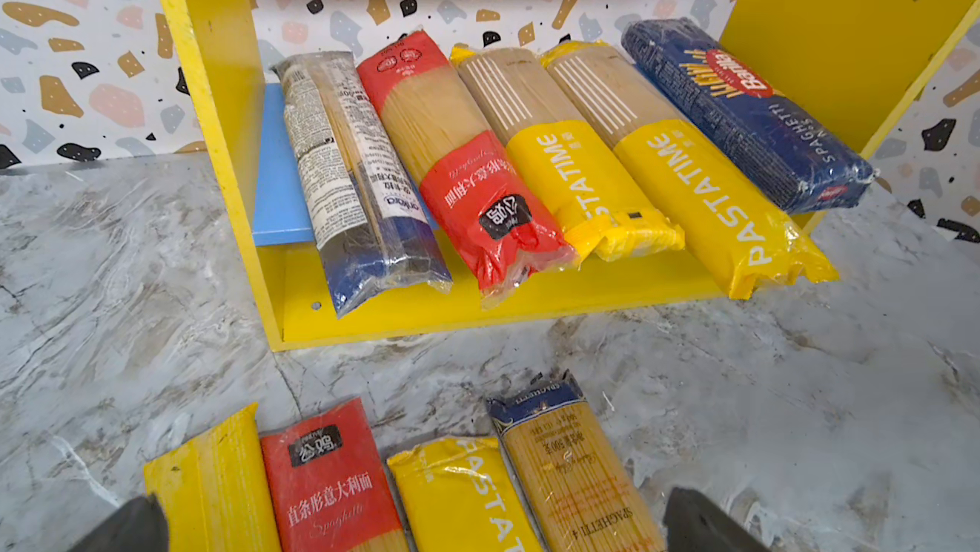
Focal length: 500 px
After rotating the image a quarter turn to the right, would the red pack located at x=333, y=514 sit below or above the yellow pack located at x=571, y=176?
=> above
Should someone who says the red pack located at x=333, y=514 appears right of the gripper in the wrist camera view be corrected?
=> yes
